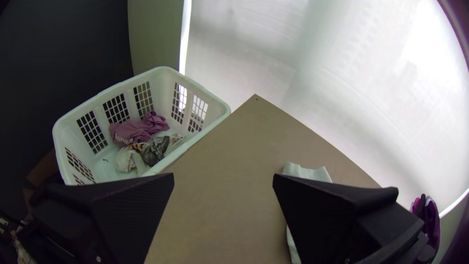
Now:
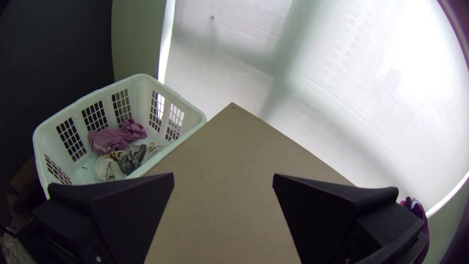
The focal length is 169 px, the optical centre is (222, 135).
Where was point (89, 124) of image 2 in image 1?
[110, 117]
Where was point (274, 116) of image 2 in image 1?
[296, 108]
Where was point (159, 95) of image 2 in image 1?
[182, 87]
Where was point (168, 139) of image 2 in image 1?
[191, 130]
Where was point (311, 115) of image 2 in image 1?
[332, 108]
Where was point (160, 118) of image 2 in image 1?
[183, 110]
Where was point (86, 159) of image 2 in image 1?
[107, 151]
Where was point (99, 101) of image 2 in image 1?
[121, 94]
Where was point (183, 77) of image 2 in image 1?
[204, 69]
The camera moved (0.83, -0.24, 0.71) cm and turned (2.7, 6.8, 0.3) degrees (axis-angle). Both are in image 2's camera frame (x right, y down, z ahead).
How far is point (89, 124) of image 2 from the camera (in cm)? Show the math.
Same point in image 1: (110, 117)
Lens distortion: too large to triangulate
Depth ≈ 52.1 cm
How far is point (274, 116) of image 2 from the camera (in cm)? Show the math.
Same point in image 1: (296, 108)
Lens distortion: too large to triangulate
Depth ≈ 64.0 cm
